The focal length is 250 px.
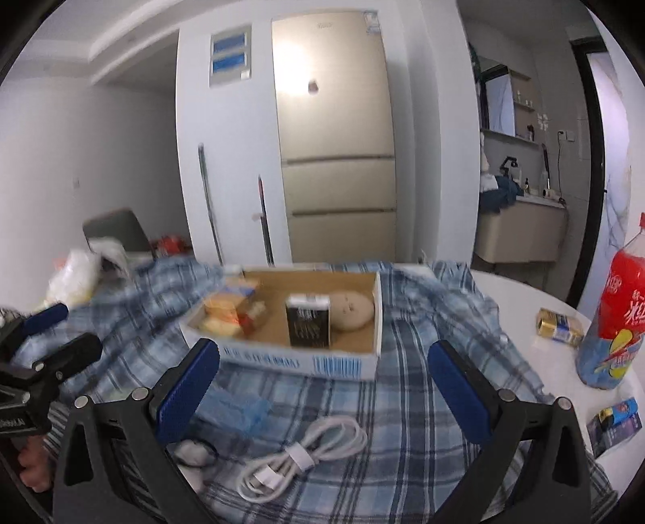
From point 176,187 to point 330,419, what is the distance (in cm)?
383.1

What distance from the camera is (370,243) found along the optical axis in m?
1.183

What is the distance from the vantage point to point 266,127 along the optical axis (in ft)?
4.705

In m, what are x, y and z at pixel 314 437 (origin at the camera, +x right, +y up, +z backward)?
(-0.006, -0.140, -0.172)

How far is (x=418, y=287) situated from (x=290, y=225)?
913mm

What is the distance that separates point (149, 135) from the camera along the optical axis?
92.87 inches

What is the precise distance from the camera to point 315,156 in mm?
1037

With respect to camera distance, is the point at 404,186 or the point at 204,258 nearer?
the point at 404,186

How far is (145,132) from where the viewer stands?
2.277 m

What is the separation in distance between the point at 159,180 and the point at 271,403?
3568 mm

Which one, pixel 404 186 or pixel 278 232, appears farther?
pixel 278 232

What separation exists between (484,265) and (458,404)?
6.659ft

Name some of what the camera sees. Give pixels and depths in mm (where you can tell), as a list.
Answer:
- white cable (306, 452)
- plaid shirt (423, 363)
- box (282, 359): 248 mm
- red bottle (617, 319)

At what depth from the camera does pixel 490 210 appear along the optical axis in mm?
1116

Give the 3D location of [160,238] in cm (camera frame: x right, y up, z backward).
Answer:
(-220.3, 42.7, -286.9)

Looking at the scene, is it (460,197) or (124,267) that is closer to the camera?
(124,267)

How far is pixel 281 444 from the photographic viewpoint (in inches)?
6.88

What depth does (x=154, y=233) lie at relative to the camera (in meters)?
2.751
